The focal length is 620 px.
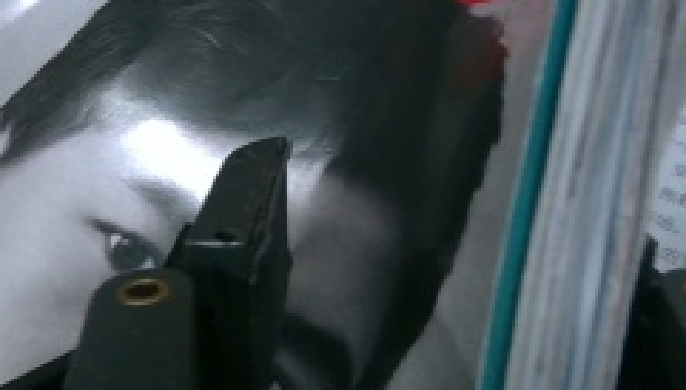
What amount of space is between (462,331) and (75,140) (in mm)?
85

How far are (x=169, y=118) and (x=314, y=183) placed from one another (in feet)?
0.120

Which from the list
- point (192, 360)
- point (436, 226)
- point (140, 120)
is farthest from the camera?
point (140, 120)

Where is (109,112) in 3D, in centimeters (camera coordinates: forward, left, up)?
(12.8, 4.9, 1.7)

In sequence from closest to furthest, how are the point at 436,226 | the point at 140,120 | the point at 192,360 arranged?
the point at 192,360, the point at 436,226, the point at 140,120

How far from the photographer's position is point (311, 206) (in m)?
0.107

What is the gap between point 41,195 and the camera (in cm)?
12.1

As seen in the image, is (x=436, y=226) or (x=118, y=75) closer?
(x=436, y=226)

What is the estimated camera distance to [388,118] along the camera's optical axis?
4.92 inches

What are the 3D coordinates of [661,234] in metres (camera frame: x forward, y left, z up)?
(0.118, -0.060, -0.007)

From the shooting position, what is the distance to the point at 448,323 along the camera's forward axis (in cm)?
9.5

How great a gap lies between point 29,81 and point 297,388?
0.289ft

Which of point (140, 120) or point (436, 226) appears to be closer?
point (436, 226)

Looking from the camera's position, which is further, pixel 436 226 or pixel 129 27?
pixel 129 27

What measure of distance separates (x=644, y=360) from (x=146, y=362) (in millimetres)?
53

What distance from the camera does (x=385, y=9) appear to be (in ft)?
0.423

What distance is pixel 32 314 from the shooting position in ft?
0.367

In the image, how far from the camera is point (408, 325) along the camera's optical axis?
107mm

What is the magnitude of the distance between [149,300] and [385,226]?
2.26 inches

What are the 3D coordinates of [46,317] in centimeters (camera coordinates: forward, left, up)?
(11.2, 5.3, -2.2)

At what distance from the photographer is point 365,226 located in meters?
0.110

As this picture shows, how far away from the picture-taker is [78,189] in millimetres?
121
